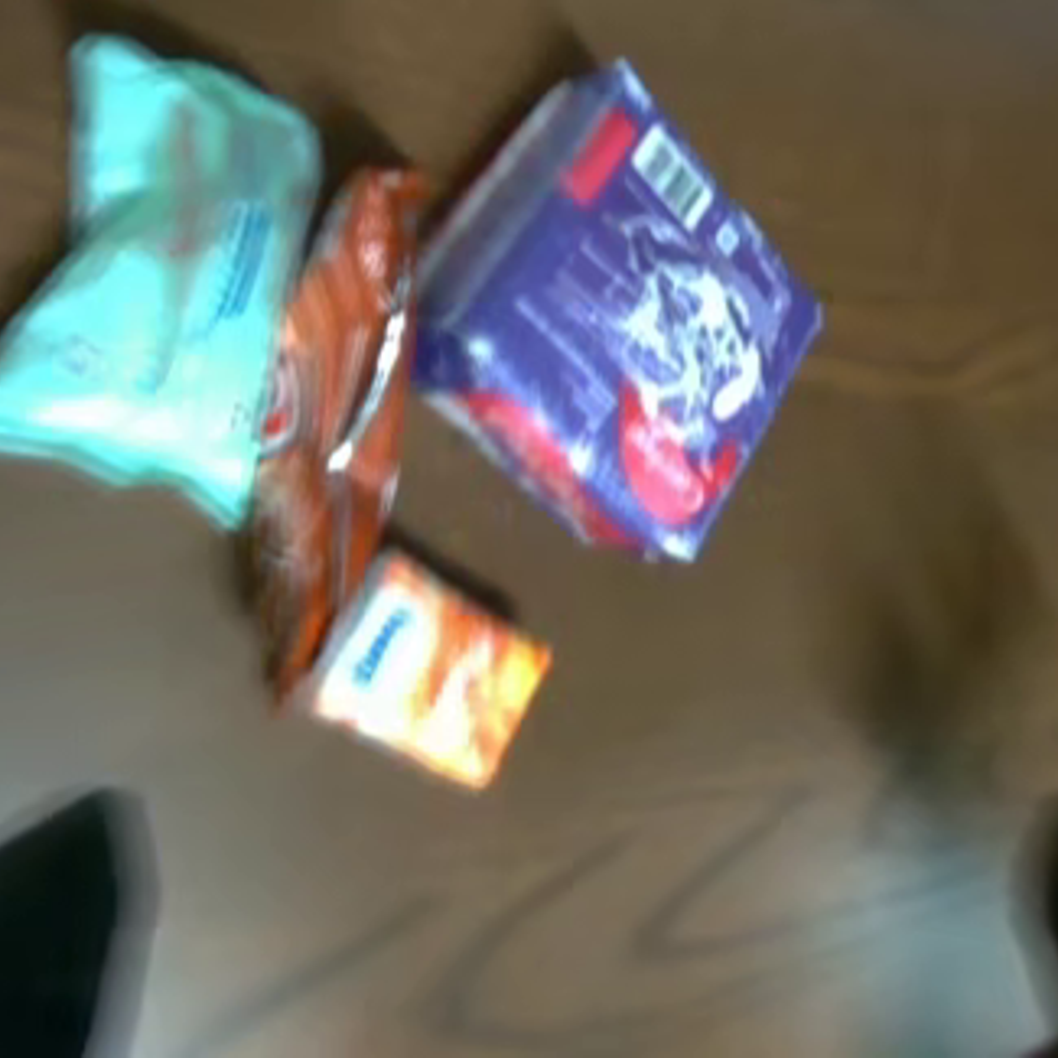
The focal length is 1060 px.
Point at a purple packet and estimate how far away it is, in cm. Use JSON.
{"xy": [620, 314], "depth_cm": 34.0}
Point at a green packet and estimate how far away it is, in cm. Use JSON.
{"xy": [122, 392], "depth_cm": 27.5}
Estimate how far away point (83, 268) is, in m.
0.28
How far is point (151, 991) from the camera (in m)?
0.32
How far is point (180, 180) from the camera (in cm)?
28.0
